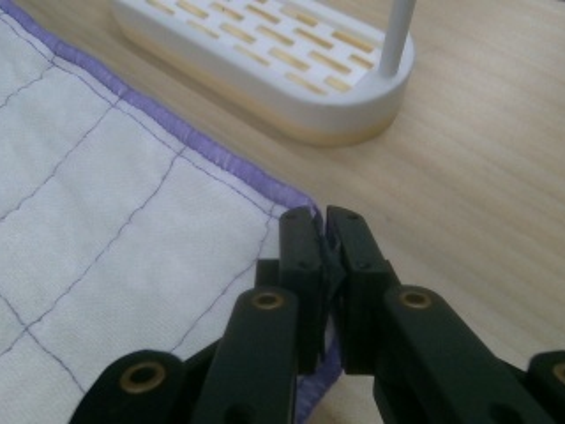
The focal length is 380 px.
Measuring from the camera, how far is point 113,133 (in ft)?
0.556

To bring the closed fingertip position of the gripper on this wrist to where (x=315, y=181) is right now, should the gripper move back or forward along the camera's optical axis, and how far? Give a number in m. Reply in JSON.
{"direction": "forward", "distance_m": 0.045}

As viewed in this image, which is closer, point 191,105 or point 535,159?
point 535,159

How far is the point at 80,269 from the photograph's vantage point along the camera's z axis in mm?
132

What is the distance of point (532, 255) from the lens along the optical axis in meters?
0.139

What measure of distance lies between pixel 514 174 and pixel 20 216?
198 millimetres

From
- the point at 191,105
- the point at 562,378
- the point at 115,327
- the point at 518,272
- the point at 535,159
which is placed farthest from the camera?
the point at 191,105

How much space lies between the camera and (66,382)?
0.346 ft

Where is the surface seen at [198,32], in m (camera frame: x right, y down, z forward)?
(-0.037, -0.078, 0.166)

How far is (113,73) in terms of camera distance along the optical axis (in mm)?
190

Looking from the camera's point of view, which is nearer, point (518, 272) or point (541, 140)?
point (518, 272)

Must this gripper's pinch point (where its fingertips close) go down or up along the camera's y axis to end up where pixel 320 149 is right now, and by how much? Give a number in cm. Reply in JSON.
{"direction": "up", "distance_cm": 3.5}

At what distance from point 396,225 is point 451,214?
22 mm

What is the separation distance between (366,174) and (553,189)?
0.241 ft

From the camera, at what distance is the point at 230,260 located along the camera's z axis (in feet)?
0.428

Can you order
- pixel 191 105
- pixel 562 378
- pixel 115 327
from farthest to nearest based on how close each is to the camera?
pixel 191 105 → pixel 115 327 → pixel 562 378

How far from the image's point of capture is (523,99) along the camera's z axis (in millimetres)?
173

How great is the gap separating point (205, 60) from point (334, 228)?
10.9 centimetres

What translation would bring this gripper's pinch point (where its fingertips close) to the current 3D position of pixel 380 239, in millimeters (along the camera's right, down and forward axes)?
(28, 2, 32)

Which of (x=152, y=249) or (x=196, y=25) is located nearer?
(x=152, y=249)

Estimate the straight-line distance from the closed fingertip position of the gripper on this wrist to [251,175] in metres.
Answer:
0.050

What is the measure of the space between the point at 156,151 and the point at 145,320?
7.7cm

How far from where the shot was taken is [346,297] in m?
0.079

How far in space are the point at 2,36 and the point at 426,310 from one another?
239 mm

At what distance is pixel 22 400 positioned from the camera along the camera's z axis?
104 mm

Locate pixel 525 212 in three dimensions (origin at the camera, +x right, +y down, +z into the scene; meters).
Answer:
(0.093, 0.000, 0.147)

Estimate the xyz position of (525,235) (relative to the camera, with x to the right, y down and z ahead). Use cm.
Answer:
(9.1, 0.9, 14.3)
